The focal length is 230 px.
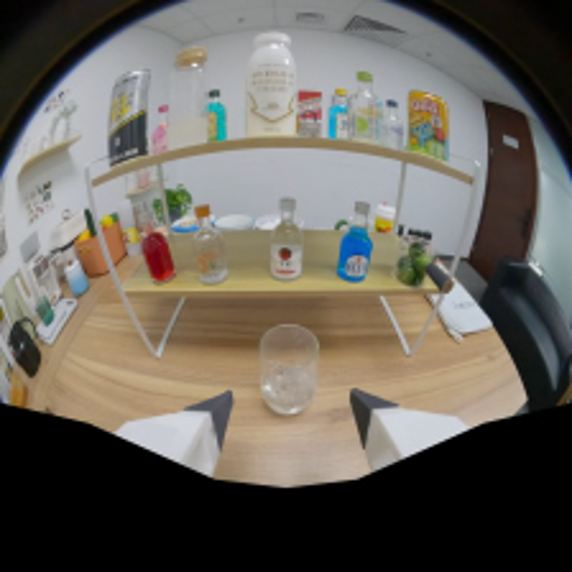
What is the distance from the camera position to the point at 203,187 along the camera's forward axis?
1.831 m

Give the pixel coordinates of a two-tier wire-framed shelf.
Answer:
(274, 284)

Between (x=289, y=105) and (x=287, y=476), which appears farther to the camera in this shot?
(x=287, y=476)

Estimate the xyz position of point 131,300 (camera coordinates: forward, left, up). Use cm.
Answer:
(49.1, 41.2, -3.3)

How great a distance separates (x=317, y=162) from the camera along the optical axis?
173.9 centimetres

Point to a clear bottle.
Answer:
[210, 248]

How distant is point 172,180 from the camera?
167.4 cm

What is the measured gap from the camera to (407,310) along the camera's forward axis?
0.467m

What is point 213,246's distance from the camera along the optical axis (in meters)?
0.244

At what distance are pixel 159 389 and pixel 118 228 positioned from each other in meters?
0.636

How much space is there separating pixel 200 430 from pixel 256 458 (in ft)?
0.731

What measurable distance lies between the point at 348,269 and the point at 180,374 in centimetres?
31.7

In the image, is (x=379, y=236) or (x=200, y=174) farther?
(x=200, y=174)

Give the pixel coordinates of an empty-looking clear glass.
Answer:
[287, 368]

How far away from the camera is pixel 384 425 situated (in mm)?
73

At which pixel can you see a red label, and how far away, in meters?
(287, 254), 0.253 meters

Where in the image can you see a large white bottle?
(271,85)

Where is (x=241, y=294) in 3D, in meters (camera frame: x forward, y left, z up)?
(0.265, 0.054, -0.009)

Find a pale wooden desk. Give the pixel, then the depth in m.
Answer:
(154, 371), 0.329 m

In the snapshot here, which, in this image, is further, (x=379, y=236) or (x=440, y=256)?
(x=440, y=256)

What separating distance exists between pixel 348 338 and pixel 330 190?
1.814 m

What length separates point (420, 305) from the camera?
1.576 ft

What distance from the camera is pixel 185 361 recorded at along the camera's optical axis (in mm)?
355
